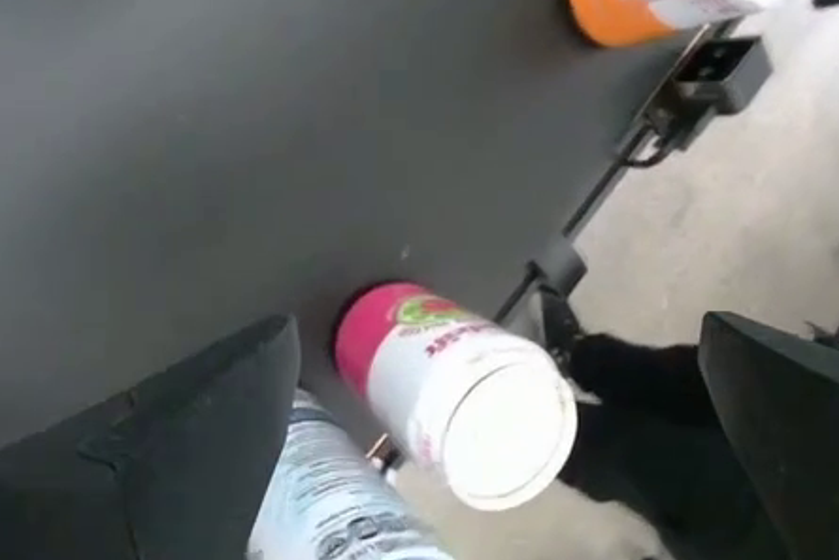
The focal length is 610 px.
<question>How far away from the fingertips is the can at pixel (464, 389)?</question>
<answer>11.2 cm</answer>
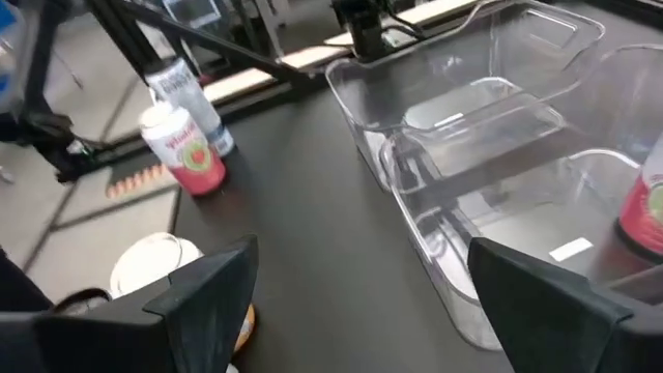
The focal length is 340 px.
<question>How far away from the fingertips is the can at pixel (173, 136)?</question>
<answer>39.8 cm</answer>
